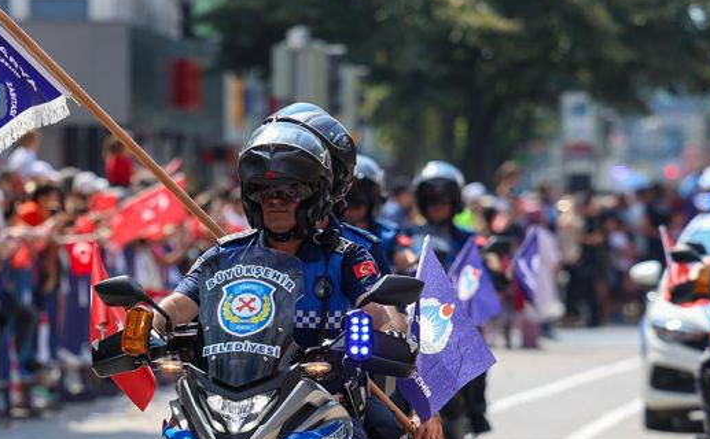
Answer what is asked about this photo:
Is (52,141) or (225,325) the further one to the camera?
(52,141)

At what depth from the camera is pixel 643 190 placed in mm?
45323

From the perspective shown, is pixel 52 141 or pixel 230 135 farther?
pixel 230 135

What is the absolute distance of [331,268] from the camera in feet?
31.6

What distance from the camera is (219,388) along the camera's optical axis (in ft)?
30.4

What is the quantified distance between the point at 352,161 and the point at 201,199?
19807 millimetres

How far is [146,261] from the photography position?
88.6 ft

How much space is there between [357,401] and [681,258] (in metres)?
7.38

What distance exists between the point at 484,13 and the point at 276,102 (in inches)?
676

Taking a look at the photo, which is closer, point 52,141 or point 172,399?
point 172,399

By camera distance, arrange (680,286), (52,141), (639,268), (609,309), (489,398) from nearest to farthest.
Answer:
1. (680,286)
2. (639,268)
3. (489,398)
4. (609,309)
5. (52,141)

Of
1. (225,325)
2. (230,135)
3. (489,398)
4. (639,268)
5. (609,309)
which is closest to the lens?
(225,325)

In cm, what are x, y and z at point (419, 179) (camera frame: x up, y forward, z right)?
(23, 1808, 37)

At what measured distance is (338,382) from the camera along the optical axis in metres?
9.39

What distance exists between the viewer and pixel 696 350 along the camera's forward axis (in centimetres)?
2200

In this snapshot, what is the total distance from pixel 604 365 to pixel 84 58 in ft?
69.0

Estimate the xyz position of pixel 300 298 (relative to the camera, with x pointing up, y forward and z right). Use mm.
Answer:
(-238, 9491, -165)

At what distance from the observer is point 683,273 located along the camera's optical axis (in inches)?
709

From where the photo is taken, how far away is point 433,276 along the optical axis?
10778 mm

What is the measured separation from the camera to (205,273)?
9.52m

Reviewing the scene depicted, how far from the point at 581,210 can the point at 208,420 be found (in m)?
32.8

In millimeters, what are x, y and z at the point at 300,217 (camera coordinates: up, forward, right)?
(6, 9550, -167)

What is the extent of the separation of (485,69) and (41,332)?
30472 millimetres
